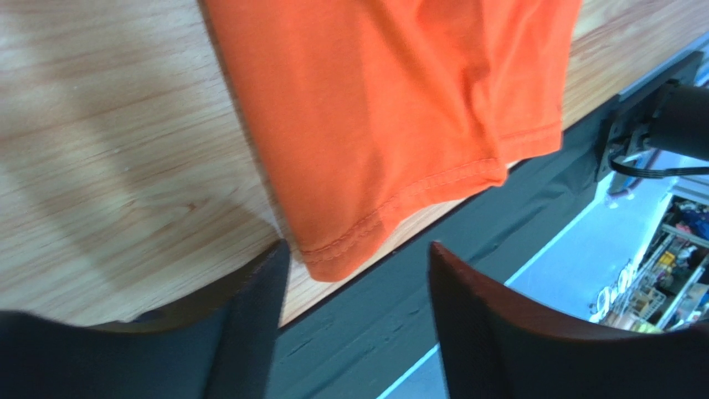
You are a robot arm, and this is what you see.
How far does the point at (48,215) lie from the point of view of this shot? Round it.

It's about 0.10m away.

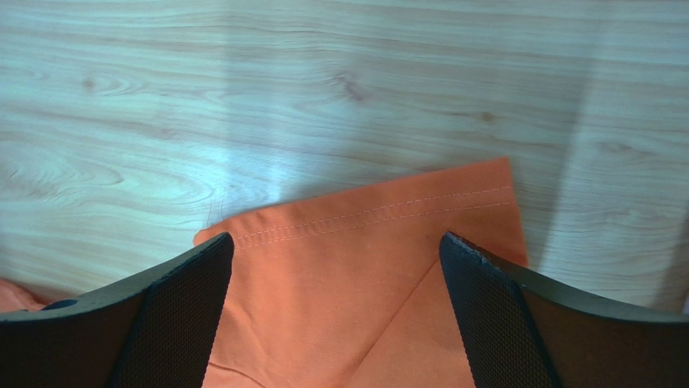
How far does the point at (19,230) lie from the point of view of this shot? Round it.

It's about 0.24m away.

